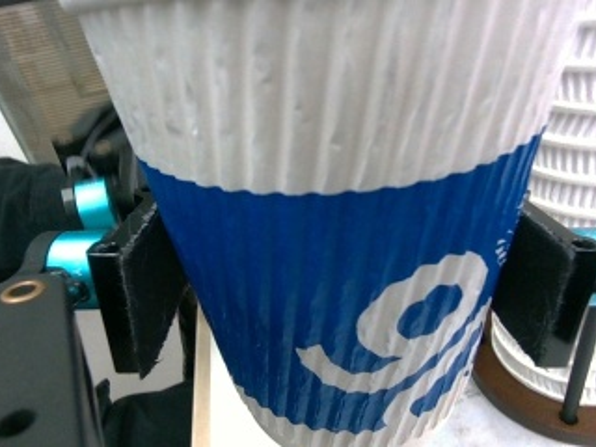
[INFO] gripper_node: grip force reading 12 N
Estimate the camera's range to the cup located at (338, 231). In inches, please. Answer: 2.4 in from the camera.
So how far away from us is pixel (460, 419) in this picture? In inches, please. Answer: I'd estimate 9.1 in.
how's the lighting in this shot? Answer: Bright, with some washed-out areas.
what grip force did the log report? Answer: The log reported a grip force of 12 N.
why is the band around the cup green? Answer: It's blue, not green.
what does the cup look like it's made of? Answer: It looks like ribbed paper or cardboard.
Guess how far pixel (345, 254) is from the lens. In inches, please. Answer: 2.5 in.
